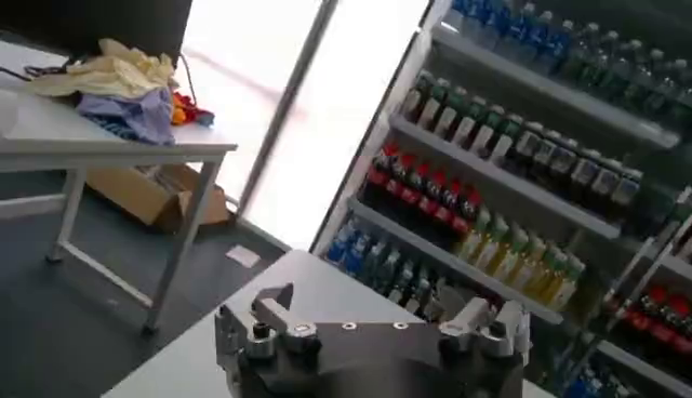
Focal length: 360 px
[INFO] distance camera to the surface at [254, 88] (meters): 2.153
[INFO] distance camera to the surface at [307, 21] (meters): 2.025
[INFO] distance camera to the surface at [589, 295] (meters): 1.213
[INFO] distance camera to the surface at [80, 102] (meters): 0.753
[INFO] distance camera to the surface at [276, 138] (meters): 2.130
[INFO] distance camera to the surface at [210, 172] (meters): 1.102
